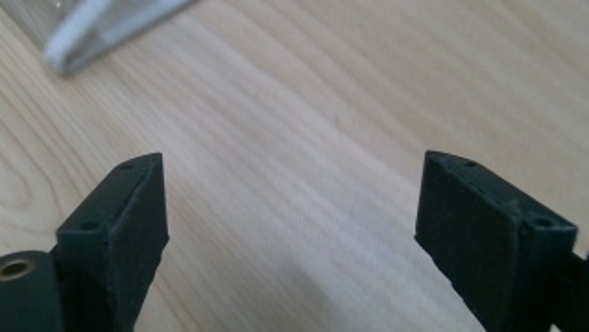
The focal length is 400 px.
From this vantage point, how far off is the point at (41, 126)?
Maybe 0.135 m.
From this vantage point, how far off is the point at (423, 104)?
Maybe 0.181 m.
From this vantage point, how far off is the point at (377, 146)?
Maybe 0.165 m.
